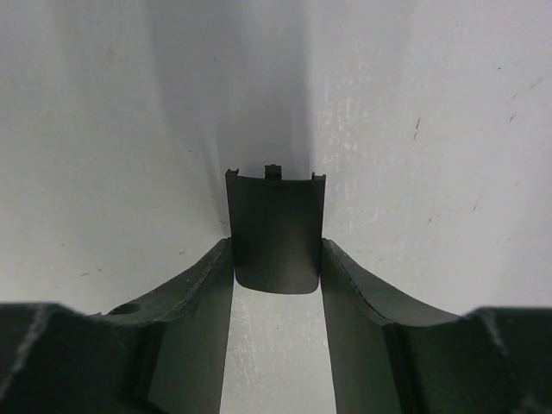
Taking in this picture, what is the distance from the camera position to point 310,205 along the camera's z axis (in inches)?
5.42

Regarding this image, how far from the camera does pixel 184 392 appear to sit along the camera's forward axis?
74mm

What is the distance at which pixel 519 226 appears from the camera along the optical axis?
168 mm

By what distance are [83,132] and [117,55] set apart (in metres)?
0.034

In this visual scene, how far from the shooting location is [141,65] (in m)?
0.124

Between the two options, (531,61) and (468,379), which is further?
(531,61)

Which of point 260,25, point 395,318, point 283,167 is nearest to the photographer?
point 395,318

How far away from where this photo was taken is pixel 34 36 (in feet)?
0.387

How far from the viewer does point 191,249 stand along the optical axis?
0.531ft

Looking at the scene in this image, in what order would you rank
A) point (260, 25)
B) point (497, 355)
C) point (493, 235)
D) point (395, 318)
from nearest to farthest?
point (497, 355), point (395, 318), point (260, 25), point (493, 235)

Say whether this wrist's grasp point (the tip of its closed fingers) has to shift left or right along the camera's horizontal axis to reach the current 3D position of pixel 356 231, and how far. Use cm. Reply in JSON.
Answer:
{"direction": "right", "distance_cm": 3.8}

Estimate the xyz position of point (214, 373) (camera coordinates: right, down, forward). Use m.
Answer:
(-0.020, 0.050, 0.103)

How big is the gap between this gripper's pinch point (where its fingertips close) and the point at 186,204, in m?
0.045

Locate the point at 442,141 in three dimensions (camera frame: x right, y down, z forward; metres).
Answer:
(0.070, -0.029, 0.145)

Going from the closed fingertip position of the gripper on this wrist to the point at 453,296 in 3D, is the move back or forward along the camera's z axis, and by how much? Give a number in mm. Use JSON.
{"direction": "forward", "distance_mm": 37}

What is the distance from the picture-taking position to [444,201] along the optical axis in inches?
6.25

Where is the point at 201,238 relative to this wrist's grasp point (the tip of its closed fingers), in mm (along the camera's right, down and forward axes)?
(-36, -3, 10)

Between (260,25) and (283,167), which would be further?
(283,167)

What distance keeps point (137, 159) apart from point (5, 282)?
97 mm

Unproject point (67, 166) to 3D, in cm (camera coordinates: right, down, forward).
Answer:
(-8.9, -1.8, 14.0)

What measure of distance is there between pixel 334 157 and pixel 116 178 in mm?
94

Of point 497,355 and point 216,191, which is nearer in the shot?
point 497,355

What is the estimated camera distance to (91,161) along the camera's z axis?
0.457ft

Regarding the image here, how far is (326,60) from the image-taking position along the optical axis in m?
0.128

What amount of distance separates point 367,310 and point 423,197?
0.327ft

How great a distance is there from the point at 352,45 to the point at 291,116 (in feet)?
0.113
